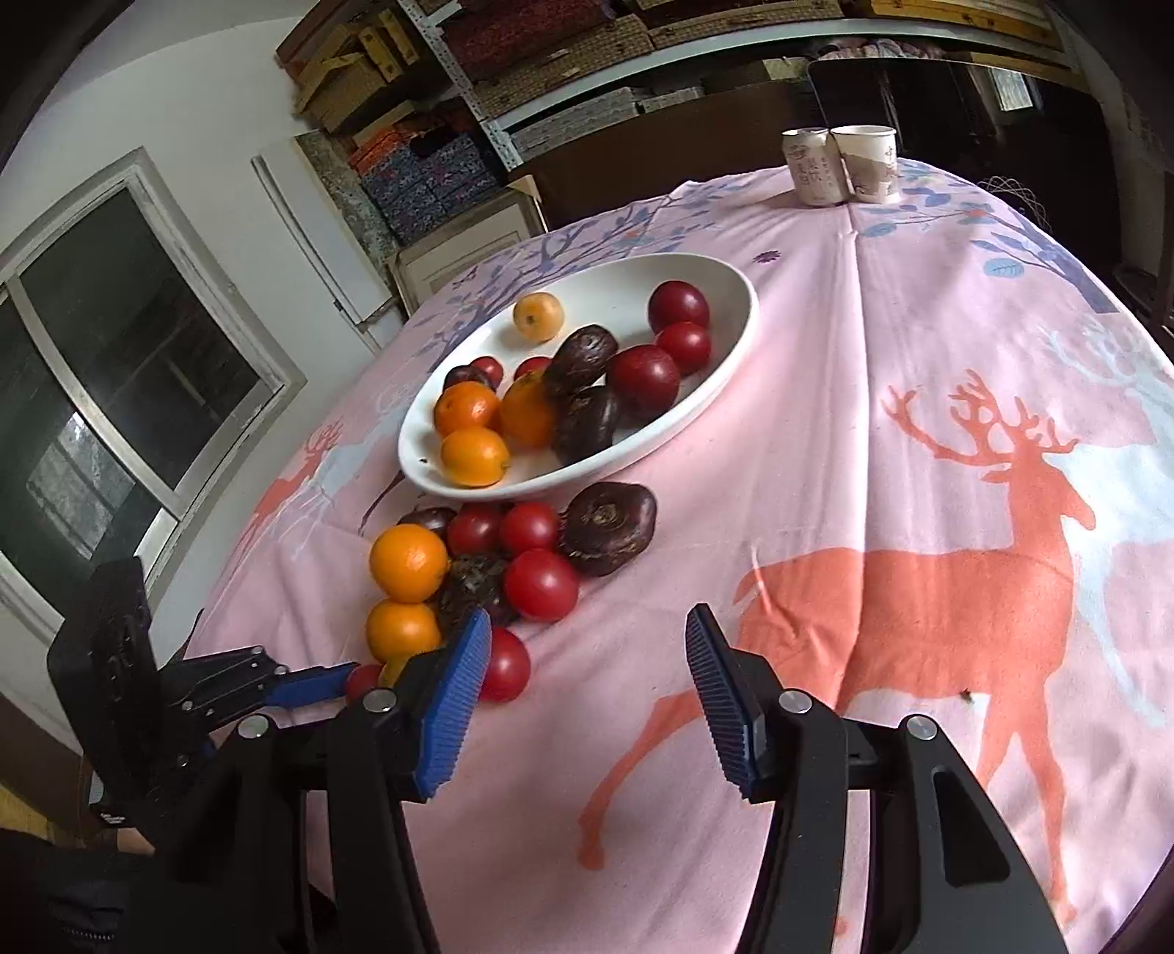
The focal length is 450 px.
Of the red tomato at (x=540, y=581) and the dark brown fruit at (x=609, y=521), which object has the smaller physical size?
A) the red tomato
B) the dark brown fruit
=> A
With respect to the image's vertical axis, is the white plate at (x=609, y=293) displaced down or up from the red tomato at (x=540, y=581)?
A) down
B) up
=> B
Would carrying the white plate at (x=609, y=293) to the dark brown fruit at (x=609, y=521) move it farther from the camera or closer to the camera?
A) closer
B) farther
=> A
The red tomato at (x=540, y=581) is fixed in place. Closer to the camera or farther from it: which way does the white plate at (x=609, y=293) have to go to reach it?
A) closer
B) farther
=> A
